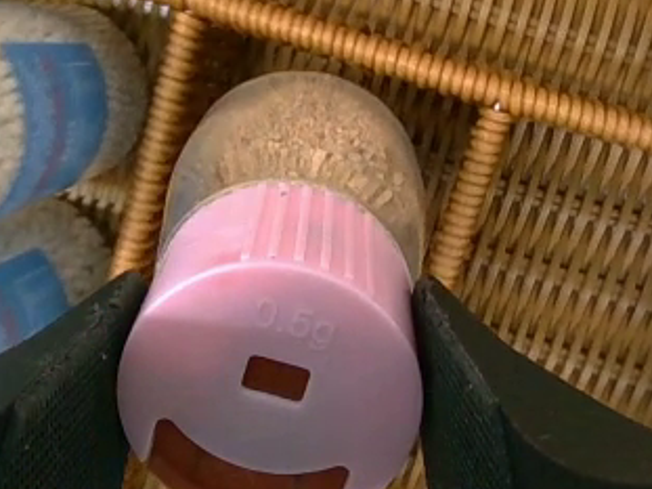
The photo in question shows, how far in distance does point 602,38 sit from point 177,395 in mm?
177

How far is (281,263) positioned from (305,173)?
0.04 meters

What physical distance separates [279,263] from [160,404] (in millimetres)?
29

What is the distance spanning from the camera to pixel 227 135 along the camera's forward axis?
173 mm

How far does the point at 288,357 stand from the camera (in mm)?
120

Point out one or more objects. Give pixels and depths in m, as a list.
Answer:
- pink-capped bottle (273, 389): 0.122 m

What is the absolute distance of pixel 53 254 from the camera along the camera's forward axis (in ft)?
0.83

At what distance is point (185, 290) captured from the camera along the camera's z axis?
0.386 feet

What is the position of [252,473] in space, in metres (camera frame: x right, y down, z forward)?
(-0.011, 0.035, 0.128)

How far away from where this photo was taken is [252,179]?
0.15m

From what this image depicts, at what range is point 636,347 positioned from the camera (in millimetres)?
259

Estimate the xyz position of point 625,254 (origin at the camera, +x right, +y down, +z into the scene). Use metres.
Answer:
(0.092, 0.003, 0.254)

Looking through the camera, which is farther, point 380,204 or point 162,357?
point 380,204

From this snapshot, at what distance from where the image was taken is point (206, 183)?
158mm

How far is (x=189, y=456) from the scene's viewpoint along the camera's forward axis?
127 mm

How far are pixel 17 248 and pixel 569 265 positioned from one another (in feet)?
0.55

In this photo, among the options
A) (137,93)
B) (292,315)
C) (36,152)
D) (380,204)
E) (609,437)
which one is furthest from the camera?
(137,93)

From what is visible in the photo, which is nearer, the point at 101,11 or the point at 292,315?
the point at 292,315
